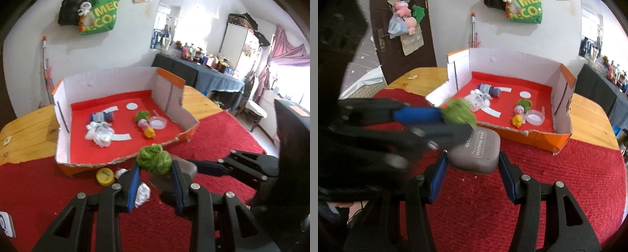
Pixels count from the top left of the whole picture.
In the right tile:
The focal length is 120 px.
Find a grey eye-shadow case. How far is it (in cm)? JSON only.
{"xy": [476, 152], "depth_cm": 10.2}
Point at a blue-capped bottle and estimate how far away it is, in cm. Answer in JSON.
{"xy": [489, 90], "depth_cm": 28.3}
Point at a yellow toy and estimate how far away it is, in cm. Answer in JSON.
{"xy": [517, 120], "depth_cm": 20.4}
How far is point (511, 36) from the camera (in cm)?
91.1
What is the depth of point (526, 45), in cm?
91.0
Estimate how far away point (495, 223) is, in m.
0.11
